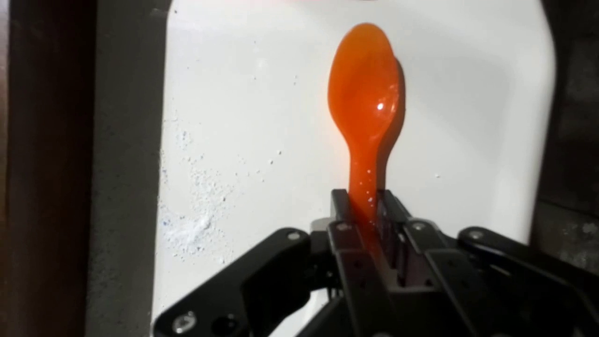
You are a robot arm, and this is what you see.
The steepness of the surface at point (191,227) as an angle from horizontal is 1 degree.
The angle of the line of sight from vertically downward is 4 degrees.
